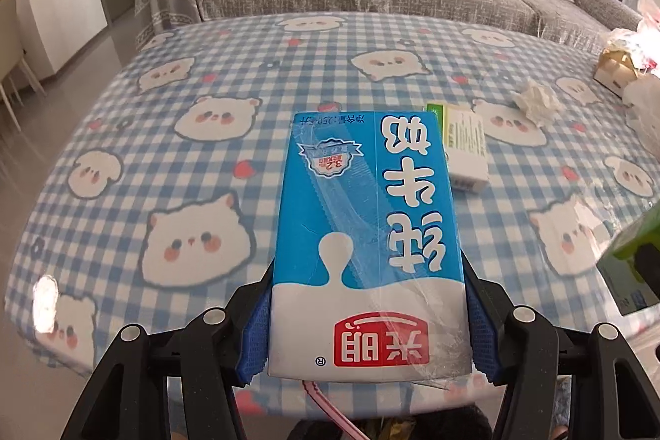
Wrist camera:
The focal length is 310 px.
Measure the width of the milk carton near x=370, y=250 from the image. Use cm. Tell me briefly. A gripper closing on the milk carton near x=370, y=250 needs an opening of about 6.3 cm.
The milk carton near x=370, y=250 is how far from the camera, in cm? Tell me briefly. In camera coordinates, the milk carton near x=370, y=250 has a depth of 10.0 cm.
